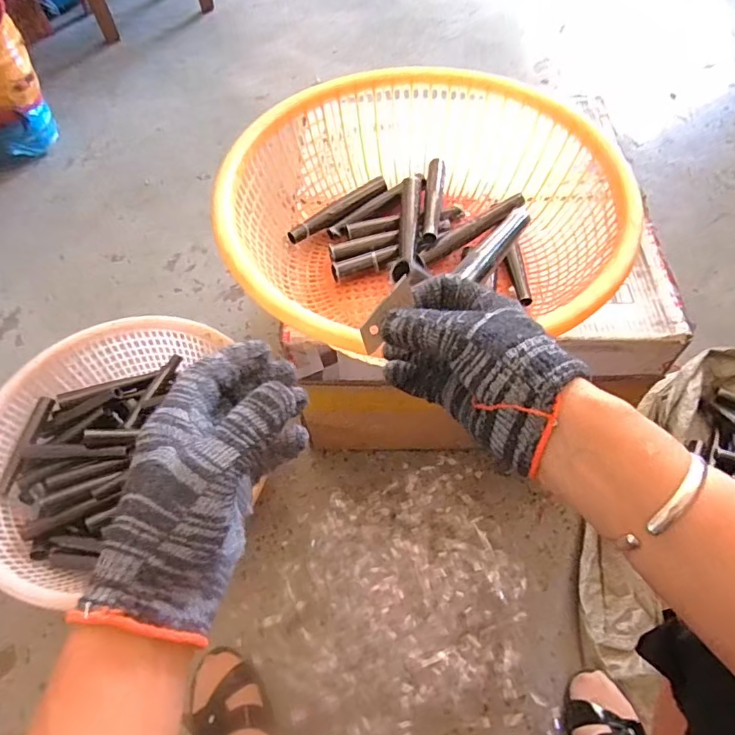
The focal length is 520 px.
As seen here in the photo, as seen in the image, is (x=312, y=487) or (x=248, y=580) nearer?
(x=248, y=580)

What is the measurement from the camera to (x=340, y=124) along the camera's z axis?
24.73 inches

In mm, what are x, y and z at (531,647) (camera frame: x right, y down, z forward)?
(207, 354, 654)

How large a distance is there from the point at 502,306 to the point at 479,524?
1.686 feet

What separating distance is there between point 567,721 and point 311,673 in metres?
0.314

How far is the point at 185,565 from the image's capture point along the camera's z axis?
22.8 centimetres

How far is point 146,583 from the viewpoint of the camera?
0.721ft

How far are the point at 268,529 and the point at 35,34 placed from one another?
1.507 meters

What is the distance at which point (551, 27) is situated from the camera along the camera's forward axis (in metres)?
1.387

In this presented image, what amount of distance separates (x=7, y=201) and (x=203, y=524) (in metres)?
1.213

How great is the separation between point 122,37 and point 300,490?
135.1 centimetres

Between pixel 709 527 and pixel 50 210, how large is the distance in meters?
1.256

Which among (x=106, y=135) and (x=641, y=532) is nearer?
(x=641, y=532)

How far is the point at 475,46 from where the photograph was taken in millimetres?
1334

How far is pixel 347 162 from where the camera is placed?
658 millimetres

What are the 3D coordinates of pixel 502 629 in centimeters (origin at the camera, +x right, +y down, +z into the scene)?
(17.3, 33.6, 66.3)

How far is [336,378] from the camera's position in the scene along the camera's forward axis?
2.048 ft

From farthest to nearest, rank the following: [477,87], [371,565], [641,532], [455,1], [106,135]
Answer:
[455,1] > [106,135] > [371,565] > [477,87] > [641,532]

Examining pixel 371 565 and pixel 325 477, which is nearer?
pixel 371 565

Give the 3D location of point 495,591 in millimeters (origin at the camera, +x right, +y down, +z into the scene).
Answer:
(165, 289, 669)

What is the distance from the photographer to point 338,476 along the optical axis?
0.802 meters

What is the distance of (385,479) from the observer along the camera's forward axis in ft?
2.617

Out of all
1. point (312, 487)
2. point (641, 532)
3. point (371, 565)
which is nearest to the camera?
point (641, 532)
